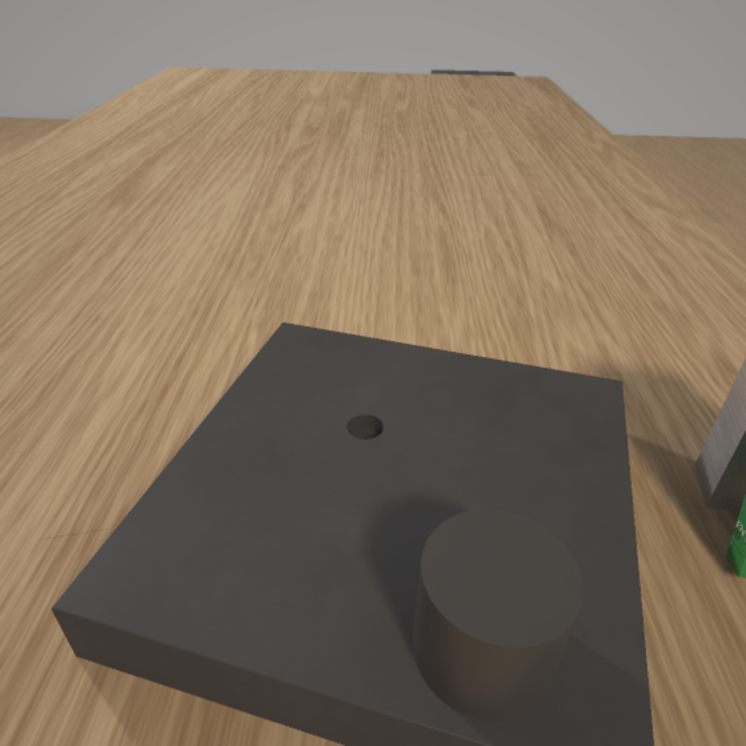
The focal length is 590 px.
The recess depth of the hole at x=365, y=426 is 10 mm.
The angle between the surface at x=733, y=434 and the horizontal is 90 deg.
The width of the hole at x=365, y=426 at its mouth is 20 mm.
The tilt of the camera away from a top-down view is 54 deg.
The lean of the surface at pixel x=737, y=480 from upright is 0 deg.
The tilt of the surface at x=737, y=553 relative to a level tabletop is 90 deg.
